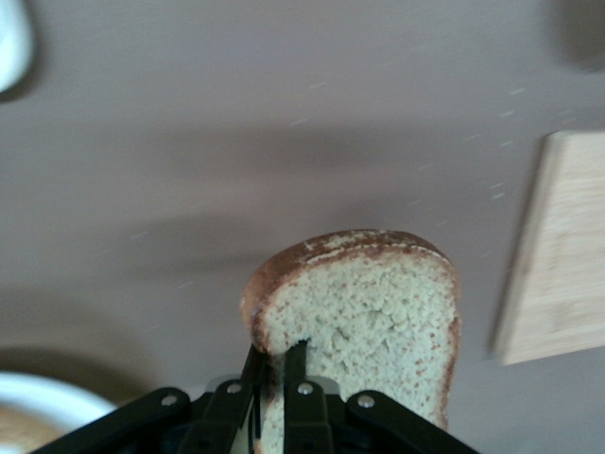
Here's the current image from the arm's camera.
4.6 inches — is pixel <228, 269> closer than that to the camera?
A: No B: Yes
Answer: A
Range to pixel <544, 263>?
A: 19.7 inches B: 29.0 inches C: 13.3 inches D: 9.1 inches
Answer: C
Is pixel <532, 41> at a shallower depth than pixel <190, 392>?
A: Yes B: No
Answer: A
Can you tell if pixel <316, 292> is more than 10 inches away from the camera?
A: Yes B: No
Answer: B
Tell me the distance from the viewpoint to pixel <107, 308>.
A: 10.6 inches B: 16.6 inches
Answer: A
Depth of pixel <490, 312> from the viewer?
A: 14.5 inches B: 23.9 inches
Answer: A
